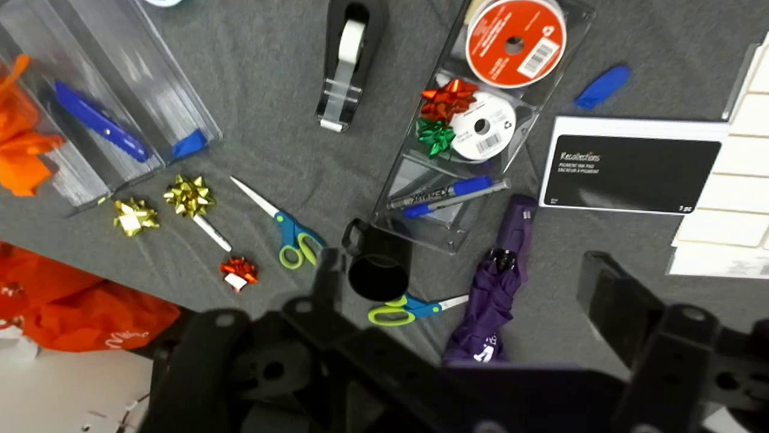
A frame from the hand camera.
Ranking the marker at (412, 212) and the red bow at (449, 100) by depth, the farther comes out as the marker.
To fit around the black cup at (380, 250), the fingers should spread 93 millimeters.
